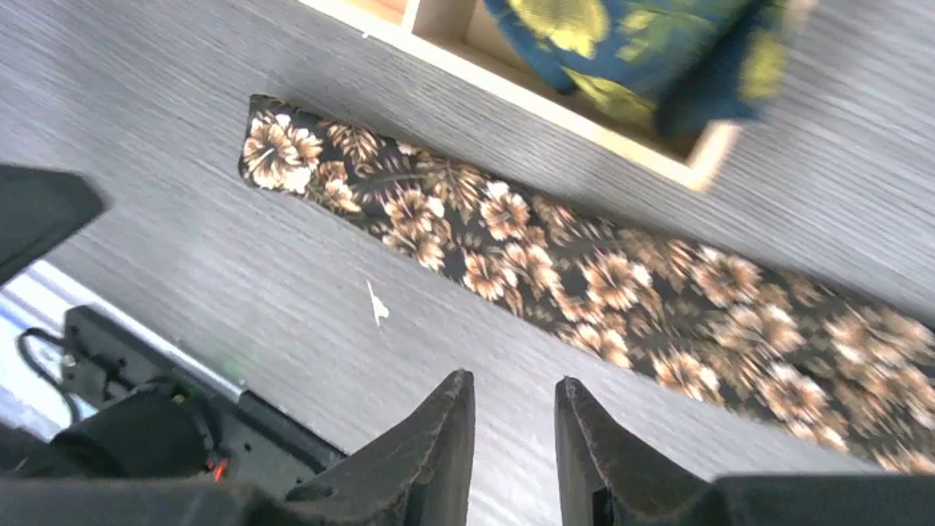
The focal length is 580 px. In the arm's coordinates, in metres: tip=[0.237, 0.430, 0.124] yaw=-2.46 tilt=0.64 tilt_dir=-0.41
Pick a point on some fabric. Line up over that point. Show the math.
Fabric: at (772, 344)
Going straight down, the gripper lands at: (595, 287)
Gap right in the picture ≈ 0.072 m
Gap up in the picture ≈ -0.018 m
Picture right, in the arm's axes = (cos(yaw), sin(yaw)) = (cos(-2.46), sin(-2.46)) = (-0.777, -0.630)
Picture up, in the arm's axes = (-sin(yaw), cos(yaw)) = (0.630, -0.777)
Move = gap right × picture right + gap up × picture up = 0.072 × (-0.777, -0.630) + (-0.018) × (0.630, -0.777) = (-0.067, -0.031) m
New position = tip + move = (0.237, 0.430) + (-0.067, -0.031) = (0.170, 0.399) m
Distance to move = √((-0.067)² + (-0.031)²) = 0.074 m
Lined up already (within 0.02 m)? 0.074 ≥ 0.02, so no
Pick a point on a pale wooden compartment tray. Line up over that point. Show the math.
Pale wooden compartment tray: at (434, 24)
Going straight down, the gripper lands at: (595, 287)
Gap right in the picture ≈ -0.057 m
Gap up in the picture ≈ 0.099 m
Picture right, in the arm's axes = (cos(yaw), sin(yaw)) = (cos(-2.46), sin(-2.46)) = (-0.777, -0.630)
Picture up, in the arm's axes = (-sin(yaw), cos(yaw)) = (0.630, -0.777)
Move = gap right × picture right + gap up × picture up = -0.057 × (-0.777, -0.630) + 0.099 × (0.630, -0.777) = (0.107, -0.041) m
New position = tip + move = (0.237, 0.430) + (0.107, -0.041) = (0.344, 0.389) m
Distance to move = √(0.107² + (-0.041)²) = 0.115 m
Lined up already (within 0.02 m)? 0.115 ≥ 0.02, so no
